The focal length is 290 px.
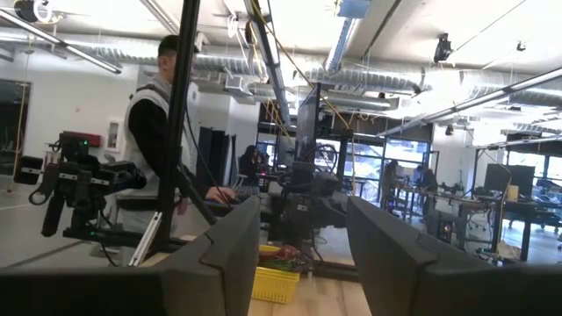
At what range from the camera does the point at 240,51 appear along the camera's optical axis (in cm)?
462.8

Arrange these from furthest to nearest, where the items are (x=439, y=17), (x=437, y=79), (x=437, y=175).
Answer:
(x=437, y=175)
(x=437, y=79)
(x=439, y=17)

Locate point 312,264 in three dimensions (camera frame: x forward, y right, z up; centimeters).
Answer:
(75.9, 9.0, -27.9)

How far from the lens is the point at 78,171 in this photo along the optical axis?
2.485ft

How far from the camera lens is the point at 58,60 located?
475.6 centimetres

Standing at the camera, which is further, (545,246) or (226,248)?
(545,246)

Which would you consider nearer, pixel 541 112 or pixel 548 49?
pixel 548 49

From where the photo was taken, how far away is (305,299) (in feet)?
2.001

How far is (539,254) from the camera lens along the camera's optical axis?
12.656 feet

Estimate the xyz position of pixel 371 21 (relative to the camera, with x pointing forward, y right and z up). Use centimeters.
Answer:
(367.5, 120.2, 180.1)

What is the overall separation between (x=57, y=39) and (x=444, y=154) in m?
6.561

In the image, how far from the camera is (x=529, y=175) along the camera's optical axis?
3.719 m

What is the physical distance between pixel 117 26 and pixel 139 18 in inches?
23.04

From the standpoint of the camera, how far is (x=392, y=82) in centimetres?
460.0

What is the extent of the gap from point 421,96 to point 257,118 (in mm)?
2941

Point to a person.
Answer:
[162,115]

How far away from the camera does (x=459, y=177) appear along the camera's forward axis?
4.899m

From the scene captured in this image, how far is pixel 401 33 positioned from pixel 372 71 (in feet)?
2.503
